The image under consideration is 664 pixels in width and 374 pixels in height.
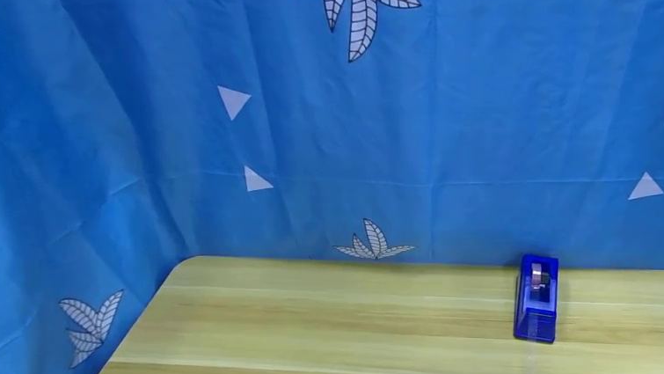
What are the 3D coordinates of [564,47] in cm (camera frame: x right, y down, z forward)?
(28.3, -18.9, 51.2)

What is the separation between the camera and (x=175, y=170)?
0.774 meters

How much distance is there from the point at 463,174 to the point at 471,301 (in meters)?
0.249

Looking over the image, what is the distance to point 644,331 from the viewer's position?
1.958ft

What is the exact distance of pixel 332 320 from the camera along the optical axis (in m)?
0.694

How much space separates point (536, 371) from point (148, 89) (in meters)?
0.730

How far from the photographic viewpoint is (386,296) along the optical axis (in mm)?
720

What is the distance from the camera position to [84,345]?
0.695m

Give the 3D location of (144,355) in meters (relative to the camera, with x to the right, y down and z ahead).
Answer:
(-0.289, 0.292, 0.682)

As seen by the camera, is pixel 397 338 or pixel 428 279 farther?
pixel 428 279

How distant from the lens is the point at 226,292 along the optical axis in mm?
777

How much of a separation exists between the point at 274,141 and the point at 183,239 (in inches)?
12.89

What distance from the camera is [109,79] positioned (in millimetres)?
698

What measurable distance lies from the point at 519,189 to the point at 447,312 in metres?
0.255

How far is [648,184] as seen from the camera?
597 millimetres

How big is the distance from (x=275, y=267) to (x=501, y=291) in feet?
1.383

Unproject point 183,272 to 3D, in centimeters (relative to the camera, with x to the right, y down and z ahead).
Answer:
(-28.2, 18.4, 85.5)

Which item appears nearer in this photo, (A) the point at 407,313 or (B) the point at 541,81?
(B) the point at 541,81

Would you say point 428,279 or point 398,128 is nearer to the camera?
point 398,128

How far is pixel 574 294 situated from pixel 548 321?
0.491 feet

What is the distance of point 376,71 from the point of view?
572 millimetres
